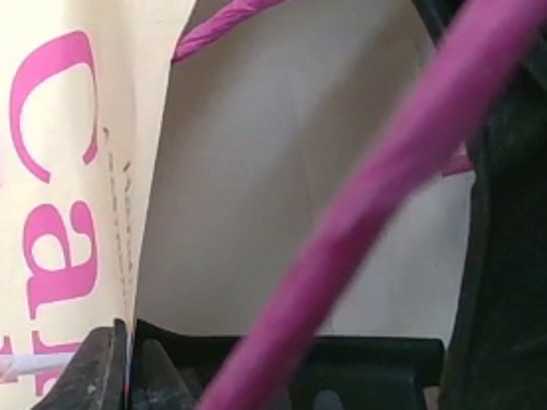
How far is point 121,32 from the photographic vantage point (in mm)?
159

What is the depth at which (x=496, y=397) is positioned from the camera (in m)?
0.185

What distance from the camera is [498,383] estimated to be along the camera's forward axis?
184 mm

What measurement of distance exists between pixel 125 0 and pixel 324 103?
53mm

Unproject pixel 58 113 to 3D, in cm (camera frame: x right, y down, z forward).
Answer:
(-4.2, -1.8, 16.3)

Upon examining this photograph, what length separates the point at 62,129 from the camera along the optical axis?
161 millimetres

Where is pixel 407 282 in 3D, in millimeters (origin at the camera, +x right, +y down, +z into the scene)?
(40, 24, 272)

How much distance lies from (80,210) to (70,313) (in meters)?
0.019

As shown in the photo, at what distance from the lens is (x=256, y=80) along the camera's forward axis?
0.617 ft

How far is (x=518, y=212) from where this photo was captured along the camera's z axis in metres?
0.165

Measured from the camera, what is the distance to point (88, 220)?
0.154 m

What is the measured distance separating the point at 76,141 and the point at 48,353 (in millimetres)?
40

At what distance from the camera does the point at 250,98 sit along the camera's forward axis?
0.188 m

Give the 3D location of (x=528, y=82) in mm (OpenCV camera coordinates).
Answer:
(41, -20, 152)

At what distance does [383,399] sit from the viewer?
0.202 metres
